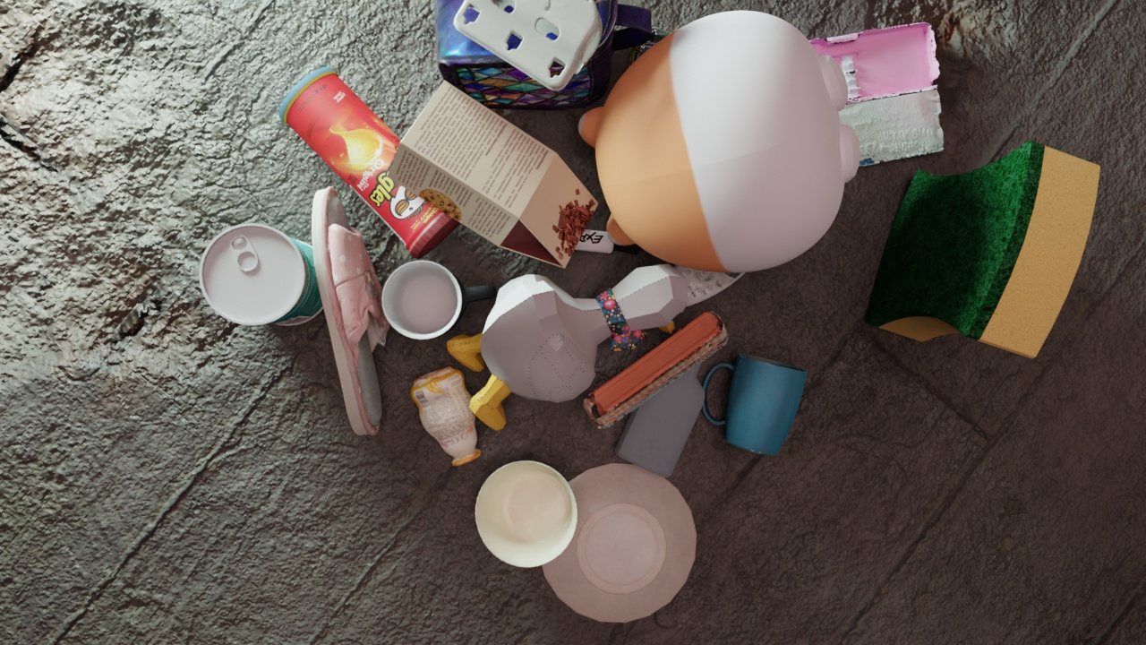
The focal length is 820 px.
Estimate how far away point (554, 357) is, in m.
0.816
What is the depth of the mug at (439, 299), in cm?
91.1
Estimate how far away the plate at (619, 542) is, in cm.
96.4
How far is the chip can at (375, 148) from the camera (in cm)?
90.9
